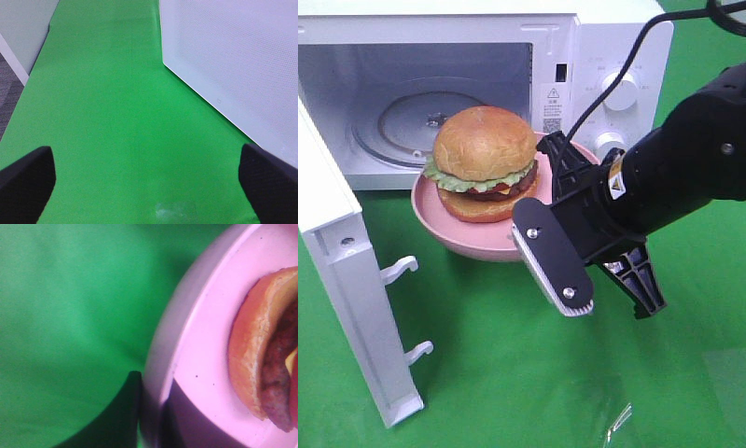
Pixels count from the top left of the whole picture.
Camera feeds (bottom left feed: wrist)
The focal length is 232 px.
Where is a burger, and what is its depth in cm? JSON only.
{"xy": [261, 359], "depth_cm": 13.9}
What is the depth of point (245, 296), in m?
0.150
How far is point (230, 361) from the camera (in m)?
0.154
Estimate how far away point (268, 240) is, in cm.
13.5
